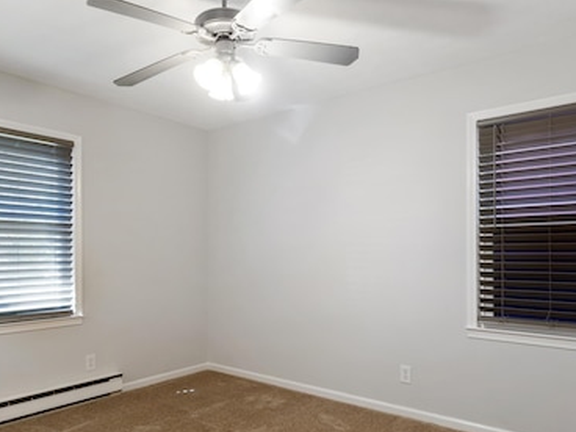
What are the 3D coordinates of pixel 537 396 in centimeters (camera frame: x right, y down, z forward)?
(155, 114, 287)

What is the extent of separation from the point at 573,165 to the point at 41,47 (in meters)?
3.37

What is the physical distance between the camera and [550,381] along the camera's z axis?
2.84 m

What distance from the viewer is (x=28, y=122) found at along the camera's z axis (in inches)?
131

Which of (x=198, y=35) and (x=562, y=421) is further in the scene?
(x=562, y=421)

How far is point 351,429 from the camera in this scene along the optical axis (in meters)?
3.09

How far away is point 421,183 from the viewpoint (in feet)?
11.2

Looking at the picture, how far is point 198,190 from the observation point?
15.4 feet

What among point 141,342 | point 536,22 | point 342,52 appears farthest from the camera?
point 141,342

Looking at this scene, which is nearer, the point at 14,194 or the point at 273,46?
the point at 273,46

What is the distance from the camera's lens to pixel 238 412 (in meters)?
3.36

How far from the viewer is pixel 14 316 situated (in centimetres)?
314

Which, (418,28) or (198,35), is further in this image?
(418,28)

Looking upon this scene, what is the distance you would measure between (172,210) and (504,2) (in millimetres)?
3124

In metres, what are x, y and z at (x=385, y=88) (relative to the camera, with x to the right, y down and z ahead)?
(0.74, -0.97, 3.62)

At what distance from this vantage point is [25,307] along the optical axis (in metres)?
3.22

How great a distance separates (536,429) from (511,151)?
1.78 metres

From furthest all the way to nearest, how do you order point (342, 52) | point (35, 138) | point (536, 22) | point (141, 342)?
point (141, 342) > point (35, 138) > point (536, 22) > point (342, 52)

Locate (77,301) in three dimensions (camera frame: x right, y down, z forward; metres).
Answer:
(-1.72, 0.70, 3.53)

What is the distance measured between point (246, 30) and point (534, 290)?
2330 millimetres

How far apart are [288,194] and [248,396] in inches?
71.1

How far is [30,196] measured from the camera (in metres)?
3.31

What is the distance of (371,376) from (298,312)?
84 cm
